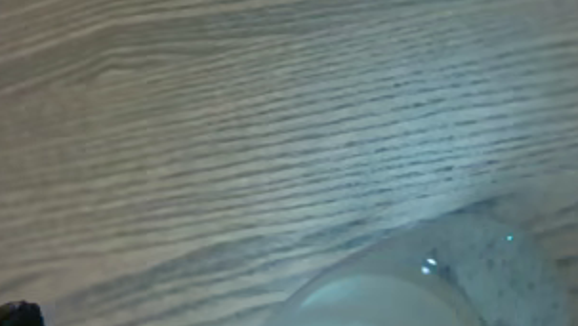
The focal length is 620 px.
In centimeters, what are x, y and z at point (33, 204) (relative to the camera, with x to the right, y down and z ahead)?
(-11.1, 1.8, 27.8)

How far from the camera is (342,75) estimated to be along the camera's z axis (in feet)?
0.816

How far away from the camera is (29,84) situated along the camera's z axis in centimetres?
28.6

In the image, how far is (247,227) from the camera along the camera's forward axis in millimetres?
252

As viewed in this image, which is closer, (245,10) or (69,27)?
(245,10)

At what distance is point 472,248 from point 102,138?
161mm

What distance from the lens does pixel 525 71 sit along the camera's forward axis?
0.230 metres

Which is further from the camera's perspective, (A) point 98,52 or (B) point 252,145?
(A) point 98,52

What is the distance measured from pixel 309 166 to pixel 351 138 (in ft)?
0.066

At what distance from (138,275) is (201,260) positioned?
1.10 inches

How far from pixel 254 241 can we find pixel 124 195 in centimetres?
6.1

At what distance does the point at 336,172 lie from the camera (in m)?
0.245

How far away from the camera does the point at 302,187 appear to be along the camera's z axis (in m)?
0.248

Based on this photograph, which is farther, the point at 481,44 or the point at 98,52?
the point at 98,52

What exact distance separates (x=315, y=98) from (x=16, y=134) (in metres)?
0.138

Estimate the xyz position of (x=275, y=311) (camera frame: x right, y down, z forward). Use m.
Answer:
(-0.005, 0.057, 0.245)

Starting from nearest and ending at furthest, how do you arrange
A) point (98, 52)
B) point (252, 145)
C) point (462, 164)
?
point (462, 164)
point (252, 145)
point (98, 52)

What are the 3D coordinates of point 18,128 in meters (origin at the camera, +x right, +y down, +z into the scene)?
(-0.121, -0.016, 0.285)

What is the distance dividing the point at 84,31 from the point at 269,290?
0.469 ft

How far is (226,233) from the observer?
25.4 cm

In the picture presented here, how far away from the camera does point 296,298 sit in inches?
9.52

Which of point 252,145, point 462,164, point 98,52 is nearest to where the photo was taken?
point 462,164

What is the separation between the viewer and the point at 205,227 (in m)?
0.257
